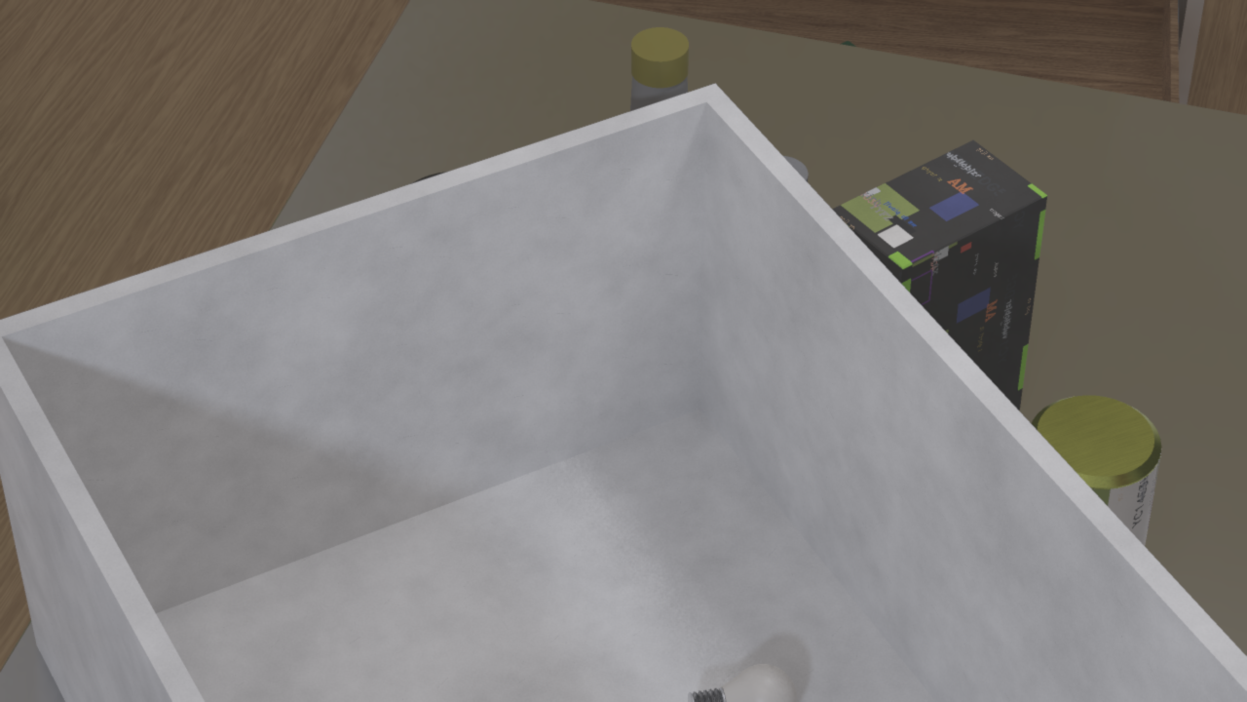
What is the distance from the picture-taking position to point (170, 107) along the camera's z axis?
10.465 ft

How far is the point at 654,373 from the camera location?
1553mm

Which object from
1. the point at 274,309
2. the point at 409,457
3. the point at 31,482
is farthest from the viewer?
the point at 409,457

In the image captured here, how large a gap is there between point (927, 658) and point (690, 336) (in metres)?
0.24

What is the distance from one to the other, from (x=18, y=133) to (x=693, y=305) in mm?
1786

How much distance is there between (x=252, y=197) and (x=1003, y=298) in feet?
5.49

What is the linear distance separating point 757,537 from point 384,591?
0.662ft

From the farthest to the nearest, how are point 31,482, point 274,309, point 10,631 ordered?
point 10,631 > point 274,309 > point 31,482

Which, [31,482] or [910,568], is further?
[910,568]

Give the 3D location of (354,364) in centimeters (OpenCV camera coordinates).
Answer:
(-13.7, 0.7, 143.6)

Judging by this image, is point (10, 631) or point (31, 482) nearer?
point (31, 482)

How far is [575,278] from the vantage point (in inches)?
58.11

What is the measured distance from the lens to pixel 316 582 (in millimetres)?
1493

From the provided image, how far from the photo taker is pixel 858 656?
145.4cm

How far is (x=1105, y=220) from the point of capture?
67.57 inches

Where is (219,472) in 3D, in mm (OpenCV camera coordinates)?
(-206, 62, 1436)

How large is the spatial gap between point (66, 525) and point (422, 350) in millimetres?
263

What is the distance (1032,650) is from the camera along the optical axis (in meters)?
1.31

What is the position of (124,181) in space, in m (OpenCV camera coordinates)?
(-0.547, -0.185, 3.092)

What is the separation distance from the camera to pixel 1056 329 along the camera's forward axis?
5.394 ft

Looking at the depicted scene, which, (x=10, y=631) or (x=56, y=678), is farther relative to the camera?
(x=10, y=631)

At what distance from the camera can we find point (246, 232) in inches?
119.21

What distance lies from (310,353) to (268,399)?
0.03 m
